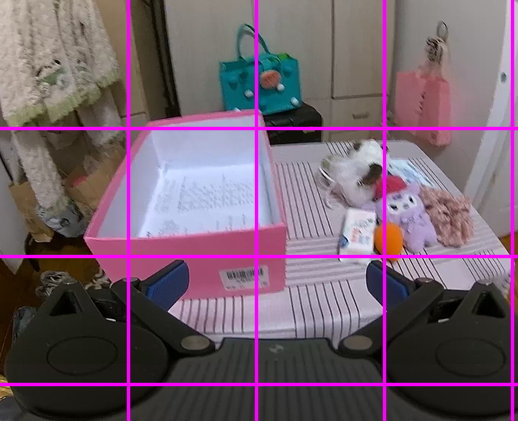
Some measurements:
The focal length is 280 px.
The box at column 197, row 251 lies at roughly 9.6 inches from the camera.
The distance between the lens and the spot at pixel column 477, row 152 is 29.0 inches.
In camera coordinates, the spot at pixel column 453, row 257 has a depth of 12.1 inches.
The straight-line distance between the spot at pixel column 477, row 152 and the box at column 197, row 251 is 39.0 inches.
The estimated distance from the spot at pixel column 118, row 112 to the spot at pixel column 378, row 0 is 51.3 inches.
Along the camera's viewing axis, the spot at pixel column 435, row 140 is 34.4 inches out.
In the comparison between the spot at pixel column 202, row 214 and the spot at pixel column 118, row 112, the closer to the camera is the spot at pixel column 202, row 214.
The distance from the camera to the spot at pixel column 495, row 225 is 38.0 inches.
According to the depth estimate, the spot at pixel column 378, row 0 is 35.1 inches from the camera.
